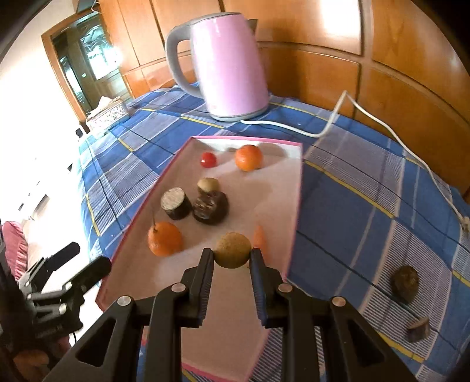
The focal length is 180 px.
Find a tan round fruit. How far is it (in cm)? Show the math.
Location: (232, 249)
Edge pixels: (224, 267), (240, 234)
Span in the image = sqrt((240 - 224)^2 + (267 - 234)^2) = 37 px
True span ≈ 2.5 cm
Depth = focal length * true span / span in the image = 180 * 2.5 / 37 = 12.2 cm
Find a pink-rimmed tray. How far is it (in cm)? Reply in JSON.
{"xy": [221, 350], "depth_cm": 13.3}
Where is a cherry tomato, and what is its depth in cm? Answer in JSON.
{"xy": [208, 158], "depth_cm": 26.5}
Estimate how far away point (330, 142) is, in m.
0.279
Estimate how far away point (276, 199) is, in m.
0.223
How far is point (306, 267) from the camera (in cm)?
17.4
